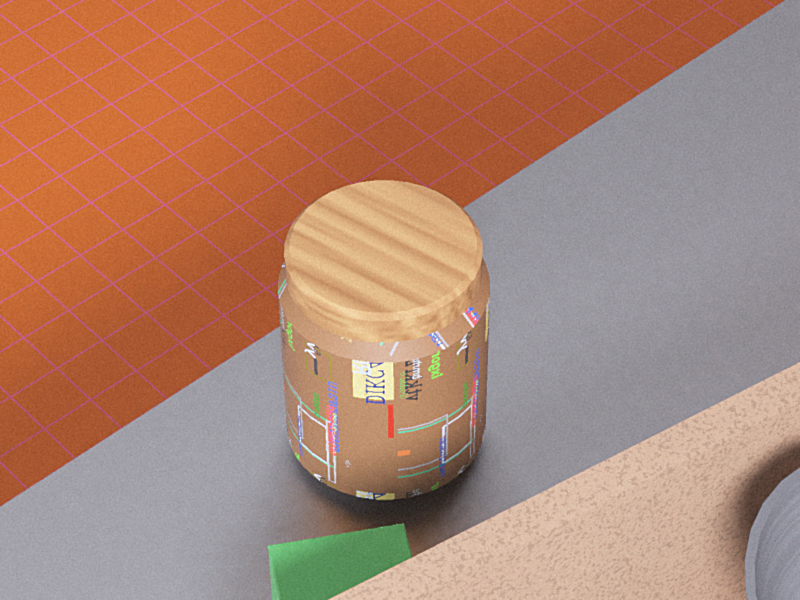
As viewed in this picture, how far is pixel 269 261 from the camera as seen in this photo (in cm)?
183.6

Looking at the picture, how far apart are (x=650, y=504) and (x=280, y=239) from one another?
45.38 inches

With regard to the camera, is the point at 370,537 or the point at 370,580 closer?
the point at 370,580

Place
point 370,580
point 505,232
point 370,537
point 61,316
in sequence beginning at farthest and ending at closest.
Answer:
point 61,316, point 505,232, point 370,537, point 370,580

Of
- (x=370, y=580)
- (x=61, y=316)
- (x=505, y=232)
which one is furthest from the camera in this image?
(x=61, y=316)

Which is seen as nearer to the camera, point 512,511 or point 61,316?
point 512,511

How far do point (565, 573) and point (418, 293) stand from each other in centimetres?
12.3

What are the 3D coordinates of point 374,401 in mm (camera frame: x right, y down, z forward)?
(-9, 36, 810)

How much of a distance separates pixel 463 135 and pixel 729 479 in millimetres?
1218

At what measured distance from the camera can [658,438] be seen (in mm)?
720

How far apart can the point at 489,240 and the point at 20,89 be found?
110.5 centimetres

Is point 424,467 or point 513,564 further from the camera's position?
point 424,467

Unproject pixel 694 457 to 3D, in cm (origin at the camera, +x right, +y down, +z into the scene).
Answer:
(9.2, 4.9, 71.6)

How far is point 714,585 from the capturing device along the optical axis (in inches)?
30.68

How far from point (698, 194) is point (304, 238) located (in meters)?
0.23

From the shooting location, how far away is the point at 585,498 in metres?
0.70

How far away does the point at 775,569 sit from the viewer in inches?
27.38

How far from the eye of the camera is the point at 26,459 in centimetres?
169.5

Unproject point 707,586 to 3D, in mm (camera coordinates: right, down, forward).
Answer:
(104, 97, 777)

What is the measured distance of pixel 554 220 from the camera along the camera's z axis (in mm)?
960

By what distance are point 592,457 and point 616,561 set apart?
0.14m

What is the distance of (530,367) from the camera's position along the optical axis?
903 millimetres

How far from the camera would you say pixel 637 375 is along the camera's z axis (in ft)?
2.95
